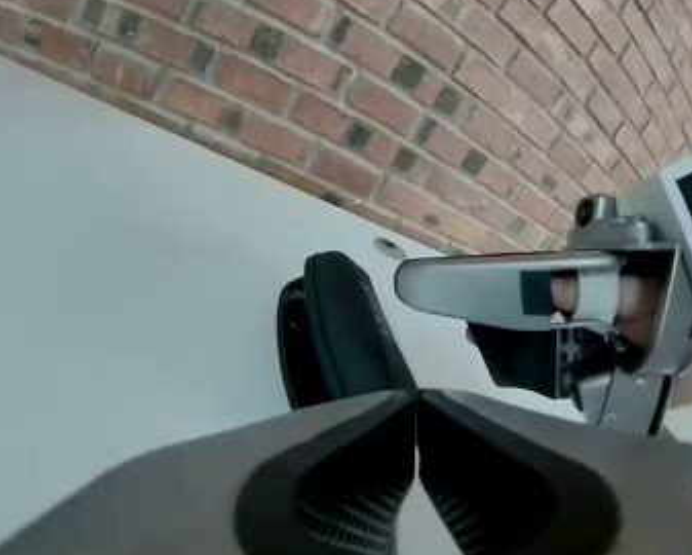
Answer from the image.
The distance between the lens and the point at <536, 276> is 11.2 centimetres.
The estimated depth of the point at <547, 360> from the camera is 15.3 centimetres.
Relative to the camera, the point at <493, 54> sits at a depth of 36.4 centimetres.
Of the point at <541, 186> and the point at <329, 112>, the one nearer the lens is the point at <329, 112>.
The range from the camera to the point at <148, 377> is 18.5 centimetres.
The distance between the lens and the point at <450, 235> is 56.7 centimetres.
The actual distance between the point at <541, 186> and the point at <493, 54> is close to 27.4 centimetres.
